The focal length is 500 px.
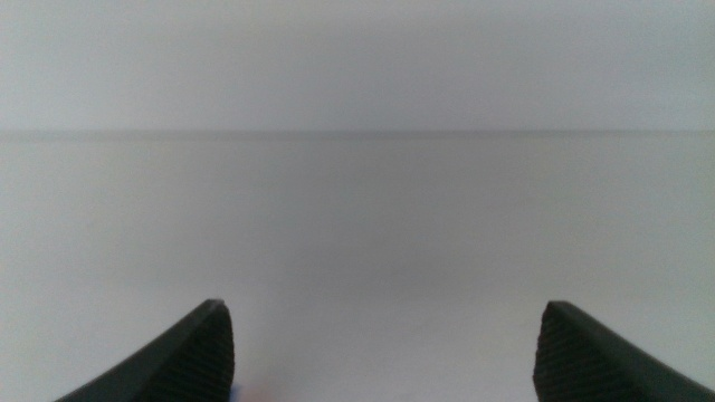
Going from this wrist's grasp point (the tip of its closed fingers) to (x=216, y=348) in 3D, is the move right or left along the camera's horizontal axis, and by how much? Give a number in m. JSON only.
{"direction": "left", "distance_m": 0.037}

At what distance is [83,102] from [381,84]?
1.218ft

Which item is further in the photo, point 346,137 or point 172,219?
point 346,137

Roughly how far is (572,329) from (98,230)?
1.961 ft

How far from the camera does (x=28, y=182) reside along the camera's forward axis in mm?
635

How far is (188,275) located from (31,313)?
0.545 feet

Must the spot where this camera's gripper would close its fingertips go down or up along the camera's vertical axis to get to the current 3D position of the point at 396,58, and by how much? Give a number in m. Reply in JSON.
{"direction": "up", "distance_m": 0.184}

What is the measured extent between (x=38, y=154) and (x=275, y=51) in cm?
35.6

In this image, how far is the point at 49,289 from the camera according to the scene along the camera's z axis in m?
0.552

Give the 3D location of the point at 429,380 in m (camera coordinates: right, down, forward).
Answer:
(0.068, 0.171, 0.482)

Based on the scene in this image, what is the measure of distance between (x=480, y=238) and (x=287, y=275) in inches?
8.45

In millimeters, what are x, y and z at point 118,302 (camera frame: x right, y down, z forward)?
(-254, 108, 540)

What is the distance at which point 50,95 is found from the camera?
62.3cm

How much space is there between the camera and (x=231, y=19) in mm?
517

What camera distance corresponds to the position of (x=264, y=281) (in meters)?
0.545

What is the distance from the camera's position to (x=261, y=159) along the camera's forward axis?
2.070 ft

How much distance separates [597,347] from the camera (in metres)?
0.094

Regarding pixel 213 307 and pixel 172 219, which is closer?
pixel 213 307

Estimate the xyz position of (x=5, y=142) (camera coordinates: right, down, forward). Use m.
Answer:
(-0.468, -0.077, 0.672)

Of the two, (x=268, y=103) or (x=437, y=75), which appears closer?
(x=437, y=75)

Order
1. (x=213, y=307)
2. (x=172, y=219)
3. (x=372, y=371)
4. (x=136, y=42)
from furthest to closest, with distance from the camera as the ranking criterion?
1. (x=172, y=219)
2. (x=136, y=42)
3. (x=372, y=371)
4. (x=213, y=307)

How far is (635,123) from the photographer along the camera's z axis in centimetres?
59.9

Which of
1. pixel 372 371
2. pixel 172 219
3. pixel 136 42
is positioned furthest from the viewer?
pixel 172 219

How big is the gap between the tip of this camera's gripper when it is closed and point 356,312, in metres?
0.413

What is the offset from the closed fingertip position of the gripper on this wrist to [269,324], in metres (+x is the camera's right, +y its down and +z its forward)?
(-0.097, 0.096, 0.402)

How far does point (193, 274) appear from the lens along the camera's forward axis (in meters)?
0.554
